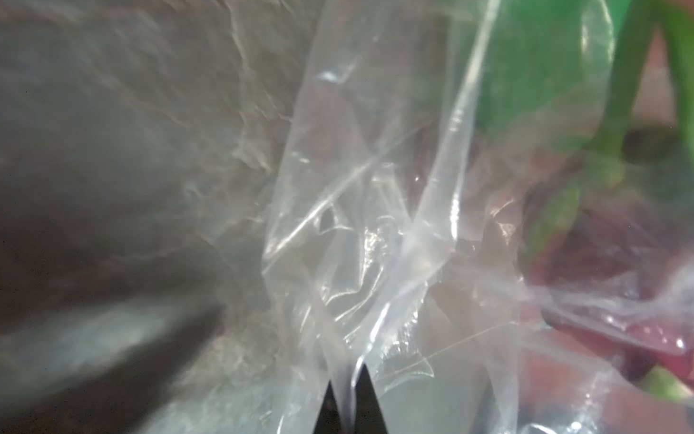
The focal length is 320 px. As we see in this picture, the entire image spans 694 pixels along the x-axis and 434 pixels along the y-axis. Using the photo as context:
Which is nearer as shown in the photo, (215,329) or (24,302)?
(24,302)

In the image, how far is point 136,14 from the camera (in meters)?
0.069

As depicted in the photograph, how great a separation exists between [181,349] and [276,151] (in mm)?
61

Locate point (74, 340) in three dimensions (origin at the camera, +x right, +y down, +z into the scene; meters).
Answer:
(-0.057, 0.024, 0.070)

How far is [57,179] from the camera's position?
63 millimetres

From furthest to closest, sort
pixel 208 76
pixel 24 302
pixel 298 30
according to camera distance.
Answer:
1. pixel 298 30
2. pixel 208 76
3. pixel 24 302

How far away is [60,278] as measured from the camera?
0.066 m

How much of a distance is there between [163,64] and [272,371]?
9.9 cm

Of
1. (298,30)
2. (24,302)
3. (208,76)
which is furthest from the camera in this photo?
(298,30)

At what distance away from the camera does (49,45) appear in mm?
59

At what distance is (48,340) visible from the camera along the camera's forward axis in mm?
66

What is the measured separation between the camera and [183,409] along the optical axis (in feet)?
0.304

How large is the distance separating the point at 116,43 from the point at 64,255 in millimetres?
43

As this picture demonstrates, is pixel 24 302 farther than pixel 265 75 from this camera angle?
No

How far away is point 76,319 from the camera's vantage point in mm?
69

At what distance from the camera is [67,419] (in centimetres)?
7.1

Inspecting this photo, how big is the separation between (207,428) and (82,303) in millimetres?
54

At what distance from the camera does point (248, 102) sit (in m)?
0.096

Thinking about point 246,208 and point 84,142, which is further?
point 246,208

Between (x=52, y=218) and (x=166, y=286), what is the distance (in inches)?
1.12

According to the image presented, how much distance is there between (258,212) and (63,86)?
0.180 feet

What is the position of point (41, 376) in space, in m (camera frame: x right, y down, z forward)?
(-0.061, 0.029, 0.066)

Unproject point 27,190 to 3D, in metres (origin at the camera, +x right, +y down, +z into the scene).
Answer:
(-0.059, -0.005, 0.060)
